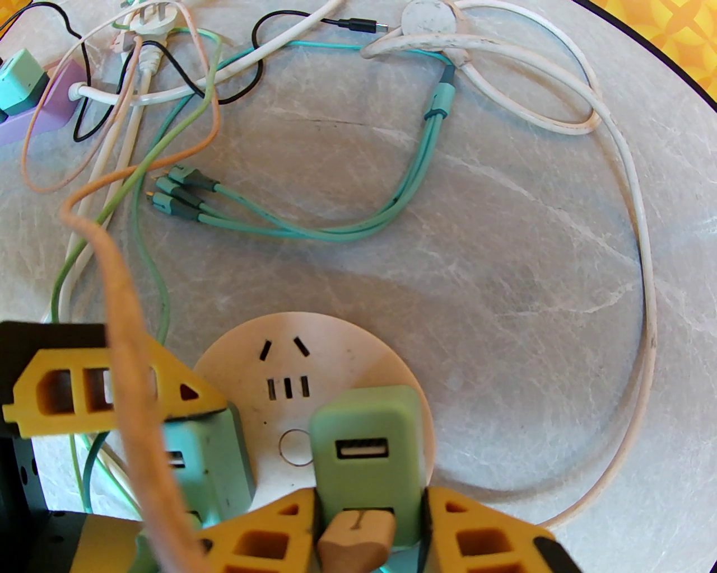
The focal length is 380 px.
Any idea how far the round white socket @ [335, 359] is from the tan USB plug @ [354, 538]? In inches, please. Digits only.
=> 2.8
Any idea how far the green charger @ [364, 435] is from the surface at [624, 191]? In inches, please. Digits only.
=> 8.2
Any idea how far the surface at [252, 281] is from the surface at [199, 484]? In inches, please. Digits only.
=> 3.9
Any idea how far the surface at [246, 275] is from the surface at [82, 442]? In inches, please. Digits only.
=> 5.4
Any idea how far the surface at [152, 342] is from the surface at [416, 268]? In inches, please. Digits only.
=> 4.6
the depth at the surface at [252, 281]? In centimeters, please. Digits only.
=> 16.4
